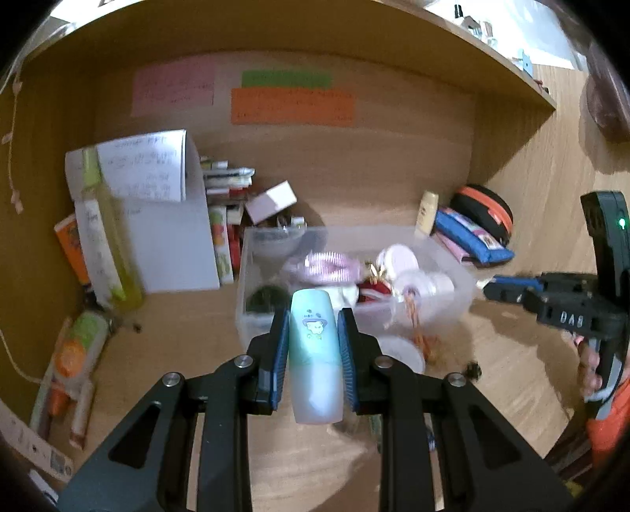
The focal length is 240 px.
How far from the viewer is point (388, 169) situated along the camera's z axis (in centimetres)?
43.1

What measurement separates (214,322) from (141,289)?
0.446 ft

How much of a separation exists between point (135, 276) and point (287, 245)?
0.740 ft

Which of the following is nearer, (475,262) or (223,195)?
(223,195)

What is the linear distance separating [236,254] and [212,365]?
160mm

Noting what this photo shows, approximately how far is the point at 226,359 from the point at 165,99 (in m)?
0.381

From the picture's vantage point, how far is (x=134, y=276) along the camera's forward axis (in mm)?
269

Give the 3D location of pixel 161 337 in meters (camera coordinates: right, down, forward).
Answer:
(-0.179, 0.095, 0.229)

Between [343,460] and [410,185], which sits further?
[410,185]

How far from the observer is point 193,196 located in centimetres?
24.7

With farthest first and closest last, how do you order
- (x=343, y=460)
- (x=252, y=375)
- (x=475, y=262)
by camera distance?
(x=475, y=262)
(x=343, y=460)
(x=252, y=375)

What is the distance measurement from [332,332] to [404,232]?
0.929 ft

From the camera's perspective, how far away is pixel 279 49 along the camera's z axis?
0.906 ft

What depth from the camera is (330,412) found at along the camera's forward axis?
0.313 ft

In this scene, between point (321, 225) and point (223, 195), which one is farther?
point (321, 225)

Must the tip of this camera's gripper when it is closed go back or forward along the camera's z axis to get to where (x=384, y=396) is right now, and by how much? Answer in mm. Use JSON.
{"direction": "back", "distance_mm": 67}

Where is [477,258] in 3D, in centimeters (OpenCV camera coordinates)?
(29.4, 0.6, 37.0)

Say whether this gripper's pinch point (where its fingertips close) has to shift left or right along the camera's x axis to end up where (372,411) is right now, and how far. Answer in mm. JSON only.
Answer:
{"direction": "right", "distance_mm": 18}

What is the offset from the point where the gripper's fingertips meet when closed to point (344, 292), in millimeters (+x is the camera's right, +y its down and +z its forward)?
(30, 2, 113)

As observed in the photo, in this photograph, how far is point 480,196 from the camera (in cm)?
39.3

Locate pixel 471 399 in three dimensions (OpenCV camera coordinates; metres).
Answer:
(0.046, 0.042, 0.051)

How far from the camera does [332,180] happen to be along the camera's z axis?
0.417m

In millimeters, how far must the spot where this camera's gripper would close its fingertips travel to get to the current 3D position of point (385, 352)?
111

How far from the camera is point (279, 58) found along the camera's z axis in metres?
0.285

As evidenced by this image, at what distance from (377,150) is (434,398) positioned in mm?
428

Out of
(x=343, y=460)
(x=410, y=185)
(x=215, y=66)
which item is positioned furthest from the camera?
(x=410, y=185)

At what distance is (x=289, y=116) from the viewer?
0.342m
